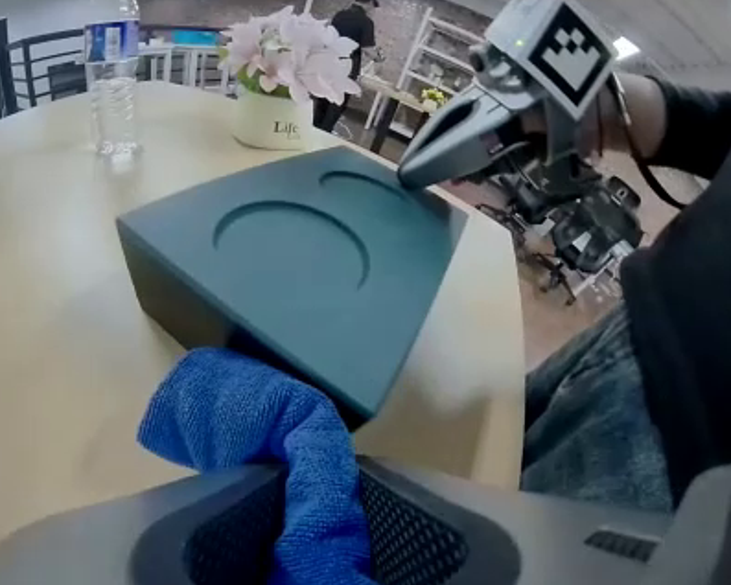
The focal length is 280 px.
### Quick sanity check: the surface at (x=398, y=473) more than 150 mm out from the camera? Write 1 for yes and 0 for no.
0

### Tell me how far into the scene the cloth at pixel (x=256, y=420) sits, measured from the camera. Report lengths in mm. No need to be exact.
94 mm

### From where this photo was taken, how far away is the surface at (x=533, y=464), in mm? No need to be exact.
181 mm

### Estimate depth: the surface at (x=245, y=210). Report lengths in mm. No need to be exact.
144 mm

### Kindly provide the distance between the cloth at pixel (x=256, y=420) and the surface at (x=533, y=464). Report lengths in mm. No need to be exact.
210 mm

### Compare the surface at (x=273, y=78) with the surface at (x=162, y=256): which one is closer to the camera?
the surface at (x=162, y=256)

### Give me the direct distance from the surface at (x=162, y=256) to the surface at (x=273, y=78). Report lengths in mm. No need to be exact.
317 mm

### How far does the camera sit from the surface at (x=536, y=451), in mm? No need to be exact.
187 mm

